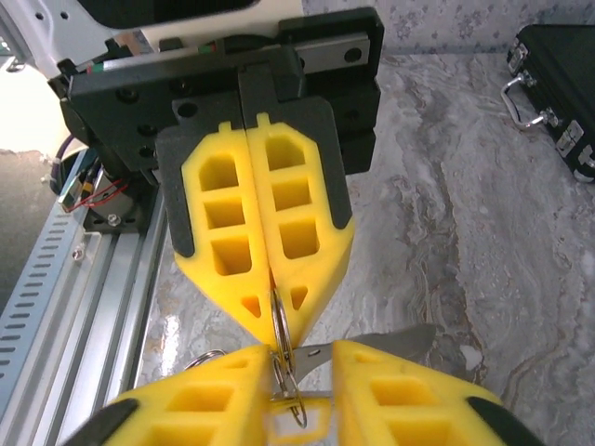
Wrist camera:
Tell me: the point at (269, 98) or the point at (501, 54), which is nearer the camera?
point at (269, 98)
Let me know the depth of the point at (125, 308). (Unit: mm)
346
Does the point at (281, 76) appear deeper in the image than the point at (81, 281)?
Nope
